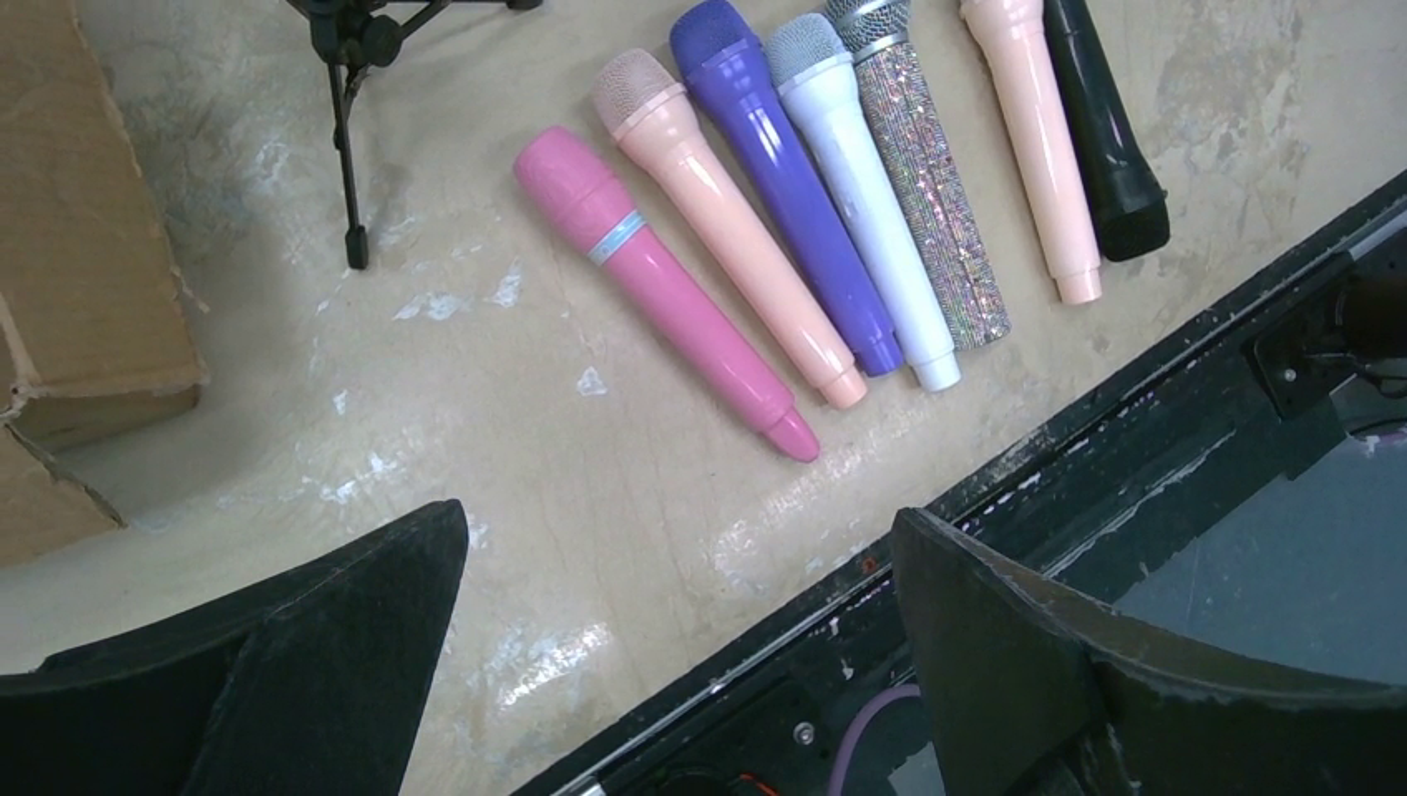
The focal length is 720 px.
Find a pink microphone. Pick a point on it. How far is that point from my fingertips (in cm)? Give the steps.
Where the fingertips would meet: pixel (677, 519), depth ≈ 14.8 cm
Pink microphone: pixel (569, 181), depth ≈ 36.7 cm
Ahead = object depth - fingertip depth = 36.7 - 14.8 = 21.9 cm
Right of the fingertips ≈ -6.6 cm
Down from the fingertips ≈ -13.7 cm
Straight-line distance = √(ahead² + right² + down²) = √(21.9² + (-6.6)² + (-13.7)²) = 26.7 cm
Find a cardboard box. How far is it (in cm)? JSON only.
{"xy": [100, 364], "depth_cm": 25.6}
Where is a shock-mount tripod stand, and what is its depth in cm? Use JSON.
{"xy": [359, 40], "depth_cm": 31.5}
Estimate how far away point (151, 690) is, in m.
0.064
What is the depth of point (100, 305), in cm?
26.1
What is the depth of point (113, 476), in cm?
35.7
